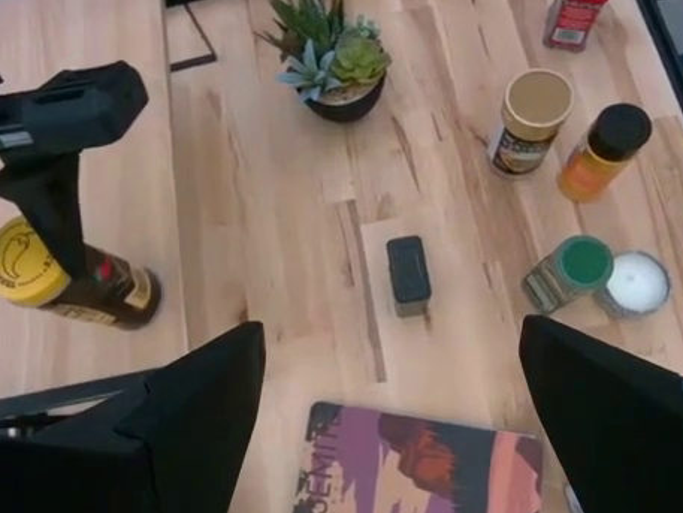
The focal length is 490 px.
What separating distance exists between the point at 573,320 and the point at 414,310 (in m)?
0.155

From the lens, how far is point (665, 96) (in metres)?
0.521

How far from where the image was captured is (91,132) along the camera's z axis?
194 millimetres

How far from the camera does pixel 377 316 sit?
0.492 metres

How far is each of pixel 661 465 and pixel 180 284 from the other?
349 millimetres

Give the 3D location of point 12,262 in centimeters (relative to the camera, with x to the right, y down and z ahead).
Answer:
(-17.5, 0.3, 25.9)

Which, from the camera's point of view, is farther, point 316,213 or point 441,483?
point 316,213

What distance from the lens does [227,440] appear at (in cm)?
8.7

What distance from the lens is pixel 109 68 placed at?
210mm

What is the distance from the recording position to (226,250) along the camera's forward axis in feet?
1.748

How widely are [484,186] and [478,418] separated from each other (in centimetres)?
23.8

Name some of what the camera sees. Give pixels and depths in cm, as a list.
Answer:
- yellow lid (18, 265): 25.8 cm

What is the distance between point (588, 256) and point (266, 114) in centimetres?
38.5

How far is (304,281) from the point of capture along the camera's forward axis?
512mm

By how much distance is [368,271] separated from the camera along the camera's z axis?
50.6 centimetres

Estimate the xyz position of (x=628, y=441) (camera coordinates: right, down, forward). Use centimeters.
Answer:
(4.3, 2.8, 7.1)

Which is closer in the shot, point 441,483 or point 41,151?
point 41,151

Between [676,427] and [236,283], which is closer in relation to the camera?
[676,427]
